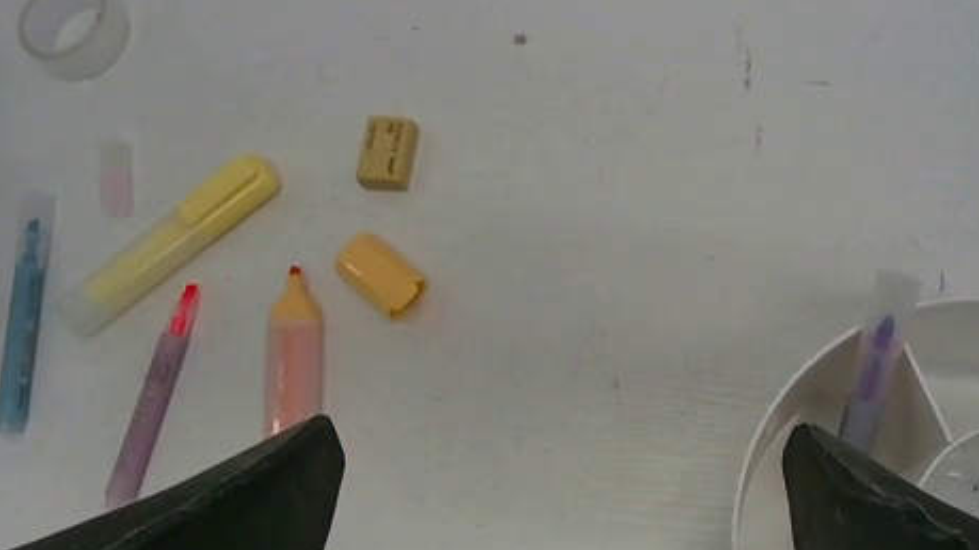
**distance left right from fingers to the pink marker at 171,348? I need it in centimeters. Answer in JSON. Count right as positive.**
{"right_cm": -19}

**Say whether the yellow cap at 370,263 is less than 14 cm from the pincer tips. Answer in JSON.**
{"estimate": false}

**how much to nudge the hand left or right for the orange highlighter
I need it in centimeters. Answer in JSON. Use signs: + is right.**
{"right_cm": -13}

